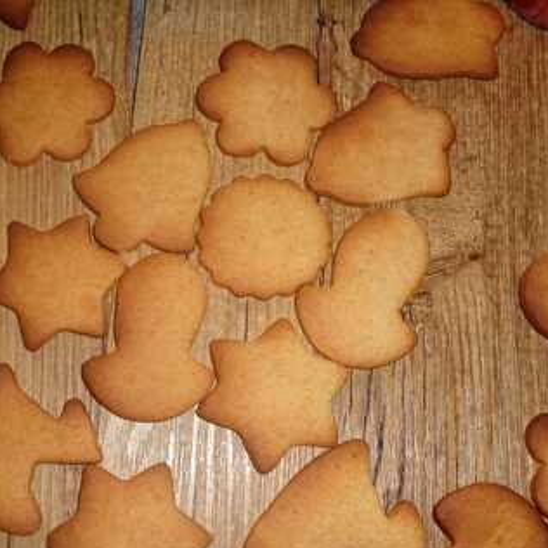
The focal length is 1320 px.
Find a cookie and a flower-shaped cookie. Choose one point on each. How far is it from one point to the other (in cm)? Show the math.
Cookie: pixel (330, 529), depth ≈ 46.1 cm
Flower-shaped cookie: pixel (266, 101), depth ≈ 50.0 cm
Gap in the image plane ≈ 15.7 cm
Depth gap = 50.0 - 46.1 = 3.9 cm
Distance = sqrt(gap in the image plane^2 + depth gap^2) = sqrt(15.7^2 + 3.9^2) = 16.2 cm
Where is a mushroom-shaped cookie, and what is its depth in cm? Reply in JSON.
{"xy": [153, 342], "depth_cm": 47.5}
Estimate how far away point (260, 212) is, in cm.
48.7
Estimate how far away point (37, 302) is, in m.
0.480
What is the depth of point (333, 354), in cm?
47.5
